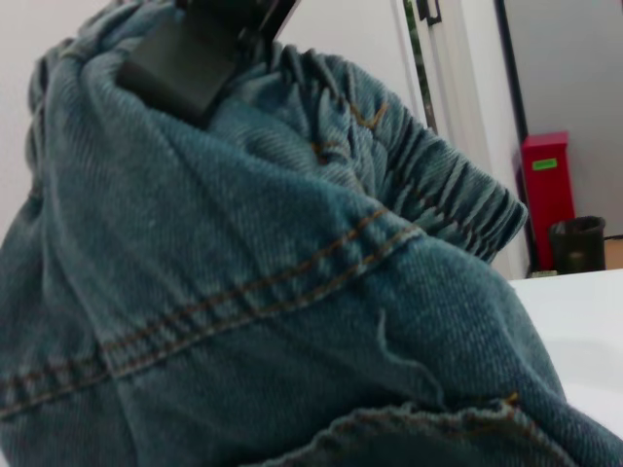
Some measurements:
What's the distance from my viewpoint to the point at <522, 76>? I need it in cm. Around 198.9 centimeters.
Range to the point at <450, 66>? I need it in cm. Around 150.1 centimeters.
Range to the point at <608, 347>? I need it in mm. Around 455 millimeters.
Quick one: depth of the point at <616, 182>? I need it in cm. Around 190.4 centimeters.
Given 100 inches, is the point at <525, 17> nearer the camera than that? Yes.
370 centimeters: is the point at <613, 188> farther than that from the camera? No.
